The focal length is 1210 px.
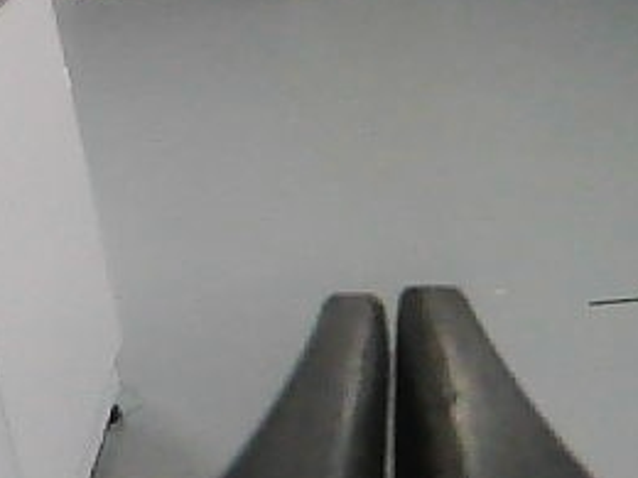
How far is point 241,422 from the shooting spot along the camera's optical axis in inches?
76.19

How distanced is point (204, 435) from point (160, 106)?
1.538 m

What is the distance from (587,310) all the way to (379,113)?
1.093 meters

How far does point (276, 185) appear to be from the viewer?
107.33 inches

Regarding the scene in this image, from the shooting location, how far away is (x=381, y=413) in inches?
3.74

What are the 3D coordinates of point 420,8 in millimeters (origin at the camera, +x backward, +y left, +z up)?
(-3776, -321, 728)

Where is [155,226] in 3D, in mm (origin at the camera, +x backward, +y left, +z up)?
(-2616, 347, 27)

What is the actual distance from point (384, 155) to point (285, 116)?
1.368ft

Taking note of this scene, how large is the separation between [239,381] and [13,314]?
0.612 metres

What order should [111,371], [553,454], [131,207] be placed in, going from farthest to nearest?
[131,207] → [111,371] → [553,454]

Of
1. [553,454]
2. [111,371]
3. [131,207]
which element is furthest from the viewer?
[131,207]

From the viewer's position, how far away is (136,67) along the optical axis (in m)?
3.640

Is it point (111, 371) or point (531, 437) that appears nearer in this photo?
point (531, 437)

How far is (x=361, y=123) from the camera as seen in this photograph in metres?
2.973

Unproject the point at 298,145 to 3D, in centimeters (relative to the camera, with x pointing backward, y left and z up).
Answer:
(-291.7, 5.2, 22.3)

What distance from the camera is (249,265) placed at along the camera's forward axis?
94.53 inches

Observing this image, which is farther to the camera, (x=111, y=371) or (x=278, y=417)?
(x=111, y=371)

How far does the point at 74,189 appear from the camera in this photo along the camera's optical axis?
1787mm

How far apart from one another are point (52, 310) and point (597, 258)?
1026 mm

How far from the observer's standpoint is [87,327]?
1.838 metres

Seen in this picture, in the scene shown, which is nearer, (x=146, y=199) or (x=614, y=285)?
(x=614, y=285)

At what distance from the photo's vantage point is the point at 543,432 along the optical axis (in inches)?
3.52

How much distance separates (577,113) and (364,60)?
784mm
